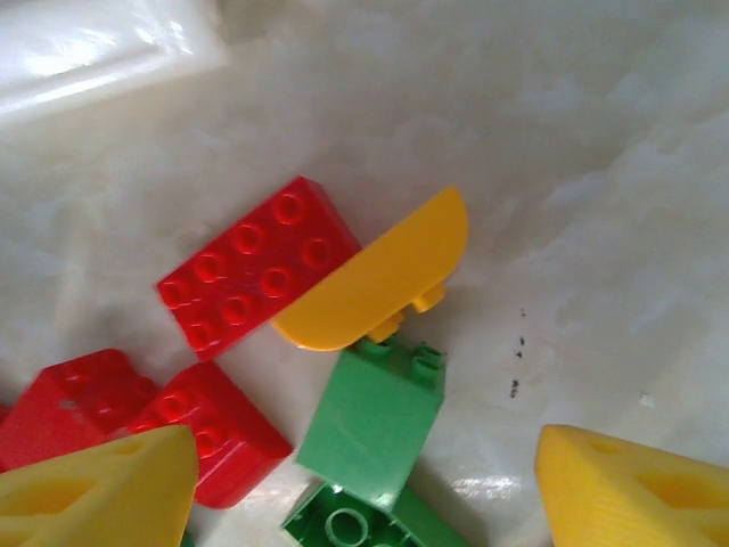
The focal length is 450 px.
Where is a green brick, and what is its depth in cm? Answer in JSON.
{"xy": [377, 417], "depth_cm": 12.6}
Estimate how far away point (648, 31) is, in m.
0.133
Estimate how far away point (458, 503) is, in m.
0.155
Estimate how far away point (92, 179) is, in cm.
17.3
